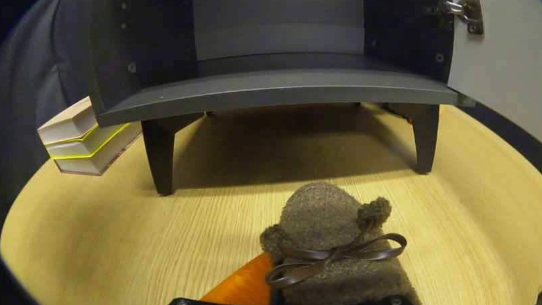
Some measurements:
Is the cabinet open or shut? The cabinet is open.
Between the cabinet @ (281, 91) and the surface at (345, 170), which is nearer the lens? The cabinet @ (281, 91).
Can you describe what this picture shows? A small dark cabinet on legs stands on a light wooden table, with a fuzzy brown item tied with a bow in front of it and some stacked blocks or books to the left.
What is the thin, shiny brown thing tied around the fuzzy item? It is a cord or ribbon tied in a bow.
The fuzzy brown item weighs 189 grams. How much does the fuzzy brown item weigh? It weighs 189 grams.
